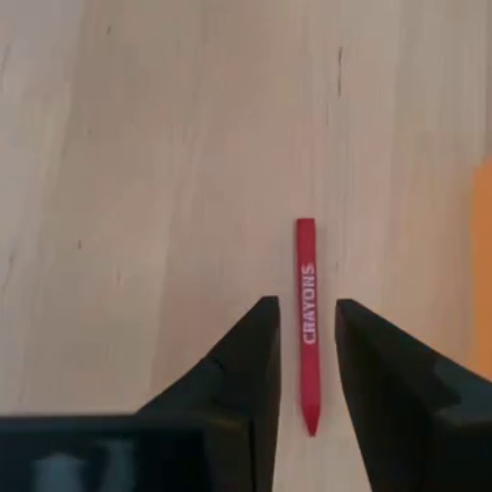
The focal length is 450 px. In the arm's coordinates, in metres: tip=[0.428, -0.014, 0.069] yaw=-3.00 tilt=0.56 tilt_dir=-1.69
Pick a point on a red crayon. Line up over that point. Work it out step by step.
Red crayon: at (306, 274)
Where the gripper would land: (269, 321)
Error right in the picture ≈ 0.015 m
Error up in the picture ≈ 0.020 m
Picture right, in the arm's axes = (cos(yaw), sin(yaw)) = (cos(-3.00), sin(-3.00)) = (-0.990, -0.141)
Picture up, in the arm's axes = (-sin(yaw), cos(yaw)) = (0.141, -0.990)
Move = error right · picture right + error up · picture up = 0.015 · (-0.990, -0.141) + 0.020 · (0.141, -0.990) = (-0.012, -0.022) m
New position = tip + move = (0.428, -0.014) + (-0.012, -0.022) = (0.416, -0.036) m
Distance to move = √((-0.012)² + (-0.022)²) = 0.025 m
Lined up before moving (within 0.02 m)? 0.025 ≥ 0.02, so no
